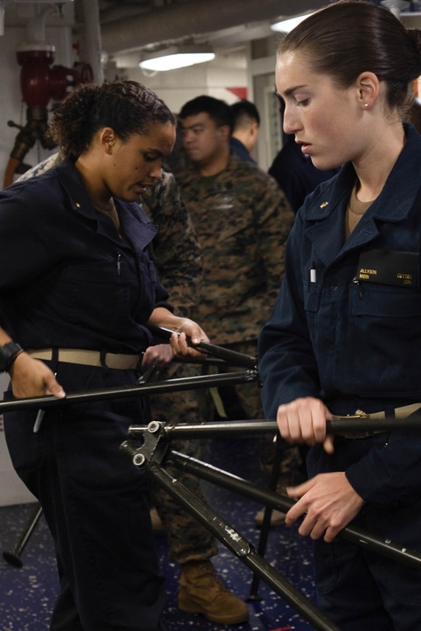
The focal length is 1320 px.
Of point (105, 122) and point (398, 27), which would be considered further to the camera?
point (105, 122)

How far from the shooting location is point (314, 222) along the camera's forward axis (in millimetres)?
2322

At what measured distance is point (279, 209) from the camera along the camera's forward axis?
5.91 metres

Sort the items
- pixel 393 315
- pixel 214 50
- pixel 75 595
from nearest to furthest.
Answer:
1. pixel 393 315
2. pixel 75 595
3. pixel 214 50

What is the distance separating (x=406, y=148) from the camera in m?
2.22

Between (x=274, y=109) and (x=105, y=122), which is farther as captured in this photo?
(x=274, y=109)

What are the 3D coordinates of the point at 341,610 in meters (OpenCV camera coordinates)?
(0.23, 0.51, 2.25)

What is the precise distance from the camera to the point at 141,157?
10.2ft

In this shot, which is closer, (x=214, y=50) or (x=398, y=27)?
(x=398, y=27)

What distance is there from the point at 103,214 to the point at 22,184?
0.20 meters

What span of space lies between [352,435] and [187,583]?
109 inches

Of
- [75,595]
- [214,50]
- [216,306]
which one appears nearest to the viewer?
[75,595]

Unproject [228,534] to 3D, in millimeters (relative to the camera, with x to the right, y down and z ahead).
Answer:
(28, 352, 2104)

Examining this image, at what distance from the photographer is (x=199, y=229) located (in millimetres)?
5957

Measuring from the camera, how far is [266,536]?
14.9ft

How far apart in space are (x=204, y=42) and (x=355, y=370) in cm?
958

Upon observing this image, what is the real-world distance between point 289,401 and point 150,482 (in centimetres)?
105

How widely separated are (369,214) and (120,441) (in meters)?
1.12

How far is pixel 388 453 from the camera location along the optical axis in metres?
2.07

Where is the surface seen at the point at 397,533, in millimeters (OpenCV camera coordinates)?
(311, 362, 2170)

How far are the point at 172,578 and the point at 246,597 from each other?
43 cm

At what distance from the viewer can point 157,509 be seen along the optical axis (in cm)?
551

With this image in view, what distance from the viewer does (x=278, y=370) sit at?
236 cm
